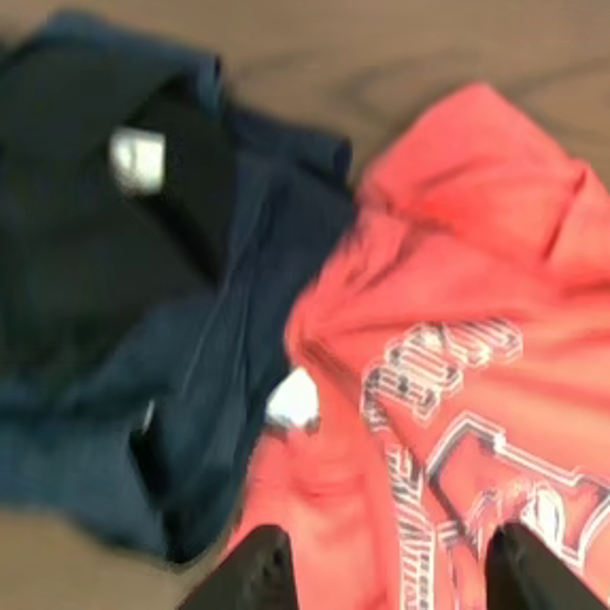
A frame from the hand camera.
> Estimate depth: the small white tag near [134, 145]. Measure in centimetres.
approx. 34.6cm
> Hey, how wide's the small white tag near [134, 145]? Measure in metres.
approx. 0.025m
